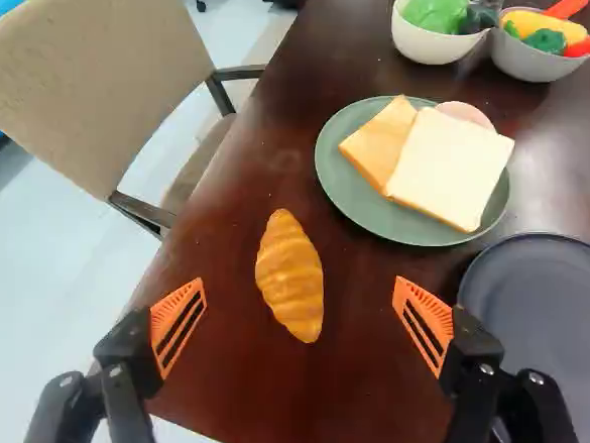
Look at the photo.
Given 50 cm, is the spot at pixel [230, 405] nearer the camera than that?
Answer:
Yes.
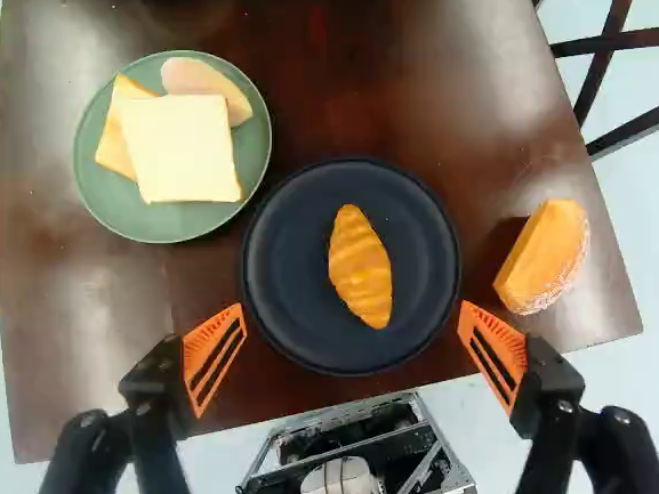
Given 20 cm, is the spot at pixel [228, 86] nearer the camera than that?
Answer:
No.
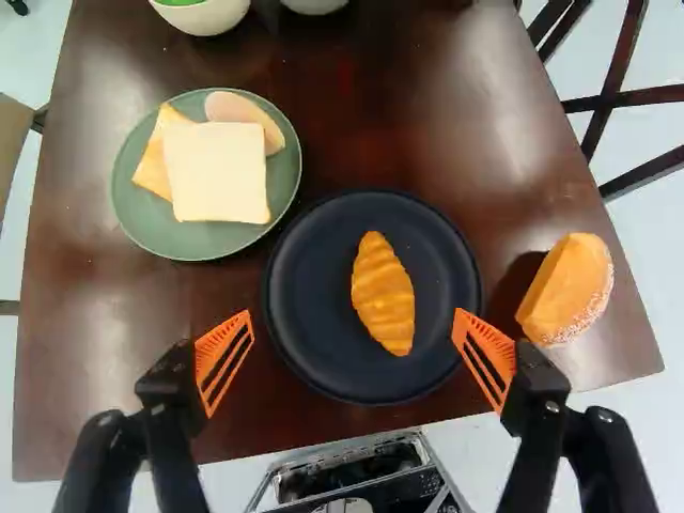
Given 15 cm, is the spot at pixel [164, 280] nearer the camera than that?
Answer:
No.
